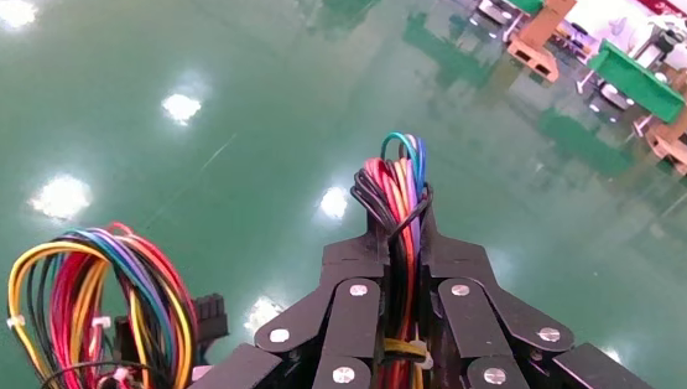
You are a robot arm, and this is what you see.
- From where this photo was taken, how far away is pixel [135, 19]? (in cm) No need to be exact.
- Its depth is about 210 centimetres.
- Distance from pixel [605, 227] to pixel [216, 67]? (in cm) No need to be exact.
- Straight line: 210 centimetres.
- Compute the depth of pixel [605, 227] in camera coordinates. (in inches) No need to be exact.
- 110 inches.
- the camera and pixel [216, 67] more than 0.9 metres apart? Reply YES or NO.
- YES.
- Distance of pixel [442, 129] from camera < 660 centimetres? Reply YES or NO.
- YES.
